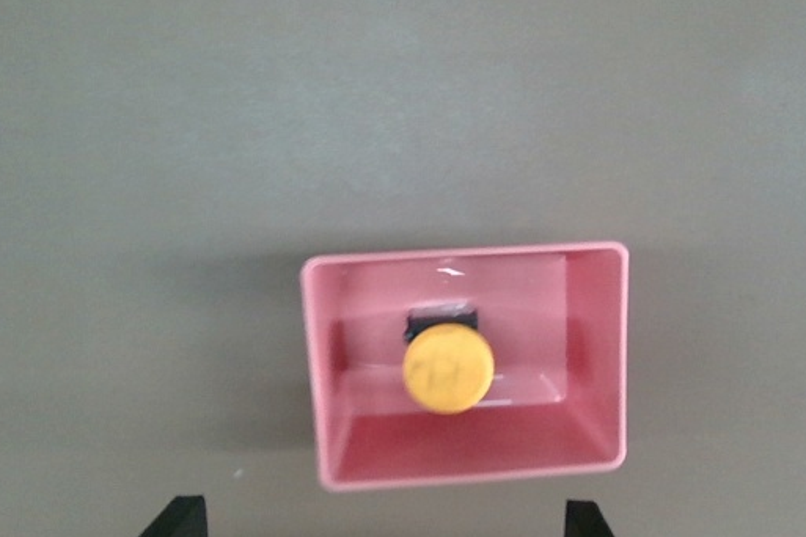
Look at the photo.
Horizontal side of the fingertips where the pink bin at column 550, row 300 appears: right
Direction to move the gripper sideways, toward the yellow button: right.
